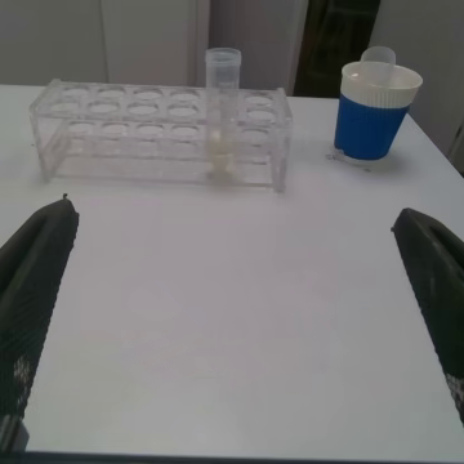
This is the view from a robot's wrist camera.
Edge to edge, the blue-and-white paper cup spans 62 mm.
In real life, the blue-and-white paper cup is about 98 mm long.
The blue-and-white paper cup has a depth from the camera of 407 mm.
